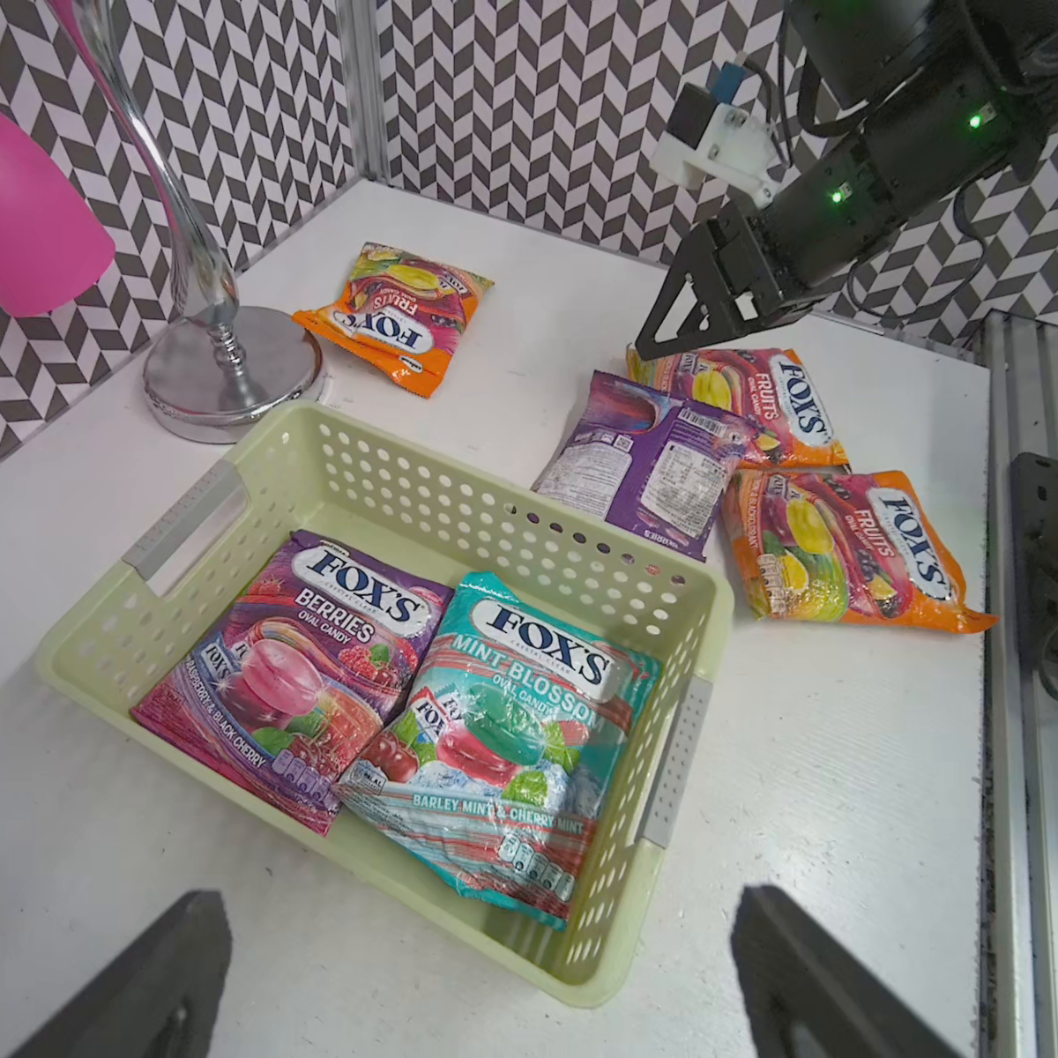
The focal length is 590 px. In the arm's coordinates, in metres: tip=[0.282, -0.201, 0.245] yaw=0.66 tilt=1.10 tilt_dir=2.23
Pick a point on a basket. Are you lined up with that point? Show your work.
Basket: at (316, 472)
Spot straight below the gripper: (451, 979)
Gap right in the picture: about -0.095 m
Gap up in the picture: about 0.289 m
Picture right, in the arm's axes = (cos(yaw), sin(yaw)) = (cos(0.66), sin(0.66)) = (0.790, 0.613)
Picture up, in the arm's axes = (-sin(yaw), cos(yaw)) = (-0.613, 0.790)
Move = gap right * picture right + gap up * picture up = -0.095 * (0.790, 0.613) + 0.289 * (-0.613, 0.790) = (-0.252, 0.170) m
New position = tip + move = (0.282, -0.201) + (-0.252, 0.170) = (0.030, -0.031) m
Distance to move = sqrt((-0.252)^2 + 0.170^2) = 0.304 m
Lined up (within 0.02 m)? 0.304 >= 0.02, so no
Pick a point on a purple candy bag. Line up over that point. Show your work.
Purple candy bag: at (651, 453)
Spot straight below the gripper: (451, 979)
Gap right in the picture: about 0.157 m
Gap up in the picture: about 0.312 m
Picture right, in the arm's axes = (cos(yaw), sin(yaw)) = (cos(0.66), sin(0.66)) = (0.790, 0.613)
Picture up, in the arm's axes = (-sin(yaw), cos(yaw)) = (-0.613, 0.790)
Move = gap right * picture right + gap up * picture up = 0.157 * (0.790, 0.613) + 0.312 * (-0.613, 0.790) = (-0.067, 0.343) m
New position = tip + move = (0.282, -0.201) + (-0.067, 0.343) = (0.215, 0.142) m
Distance to move = sqrt((-0.067)^2 + 0.343^2) = 0.349 m
Already lined up (within 0.02 m)? 0.349 >= 0.02, so no
